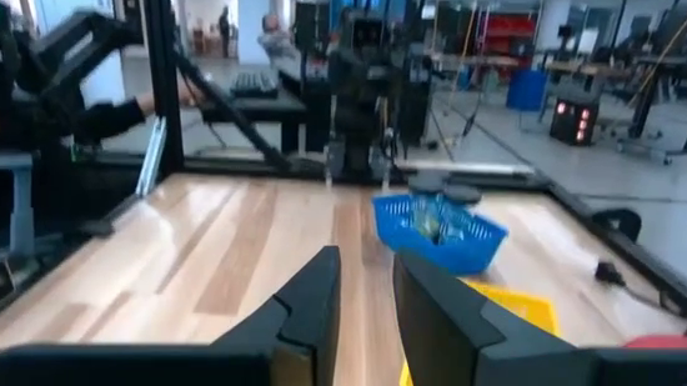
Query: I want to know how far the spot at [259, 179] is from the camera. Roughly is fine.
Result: Estimated at 78 cm.
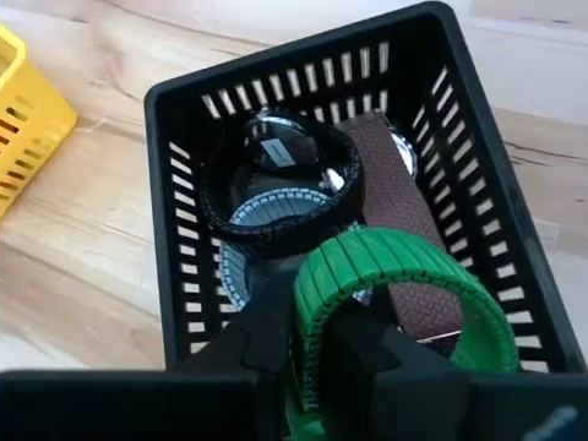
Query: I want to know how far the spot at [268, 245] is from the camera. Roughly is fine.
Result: Estimated at 14 cm.
